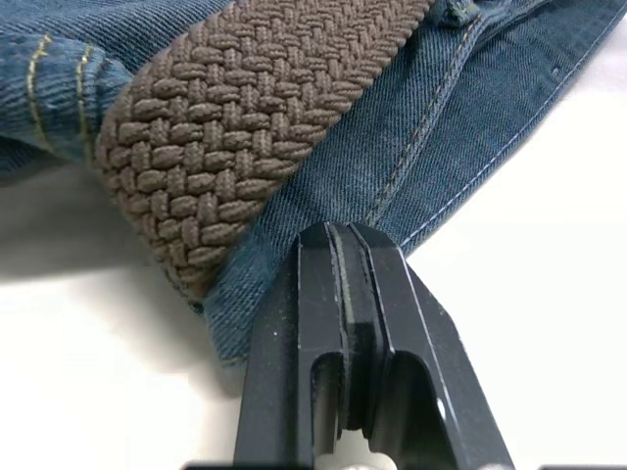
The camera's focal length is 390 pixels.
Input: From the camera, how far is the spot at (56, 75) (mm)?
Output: 77 millimeters
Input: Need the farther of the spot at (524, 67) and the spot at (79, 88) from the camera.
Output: The spot at (524, 67)
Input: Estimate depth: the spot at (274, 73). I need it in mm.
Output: 81 millimeters
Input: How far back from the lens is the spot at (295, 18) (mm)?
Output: 90 millimeters
